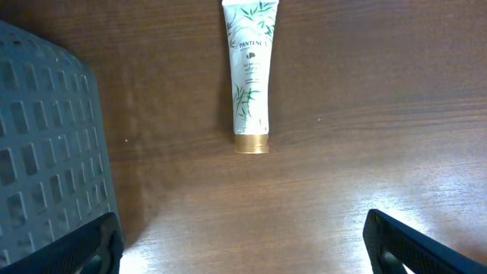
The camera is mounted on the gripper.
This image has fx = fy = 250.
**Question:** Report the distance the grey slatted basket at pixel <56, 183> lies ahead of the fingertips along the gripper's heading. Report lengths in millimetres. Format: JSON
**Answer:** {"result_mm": 127}

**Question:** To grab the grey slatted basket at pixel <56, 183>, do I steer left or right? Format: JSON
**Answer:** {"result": "left"}

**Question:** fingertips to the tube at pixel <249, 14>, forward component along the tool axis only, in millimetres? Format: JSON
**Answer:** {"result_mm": 300}

